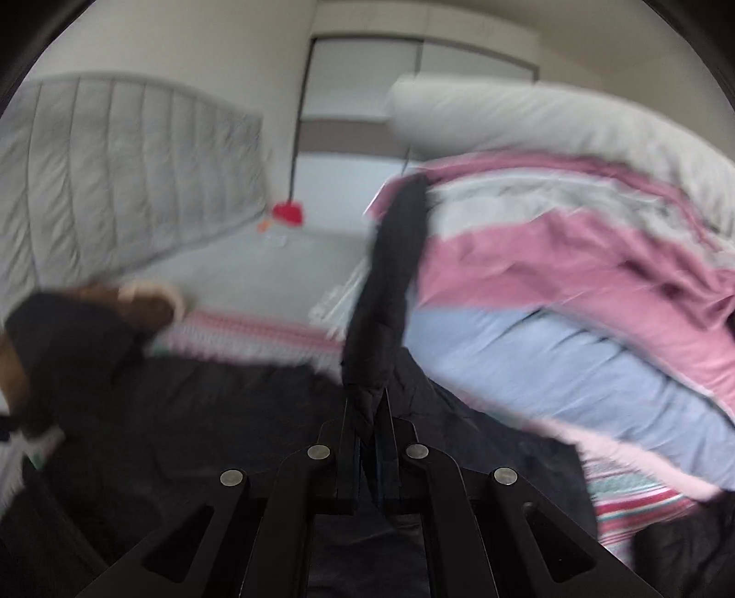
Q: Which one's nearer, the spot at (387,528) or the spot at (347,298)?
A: spot at (387,528)
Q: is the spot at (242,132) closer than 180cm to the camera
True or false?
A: True
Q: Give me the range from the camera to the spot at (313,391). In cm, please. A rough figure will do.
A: 36
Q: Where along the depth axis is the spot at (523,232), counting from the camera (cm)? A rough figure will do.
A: 29
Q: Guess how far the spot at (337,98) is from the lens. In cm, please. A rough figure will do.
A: 174
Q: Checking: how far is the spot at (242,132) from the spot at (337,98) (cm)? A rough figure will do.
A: 106
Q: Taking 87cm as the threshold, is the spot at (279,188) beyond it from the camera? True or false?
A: True
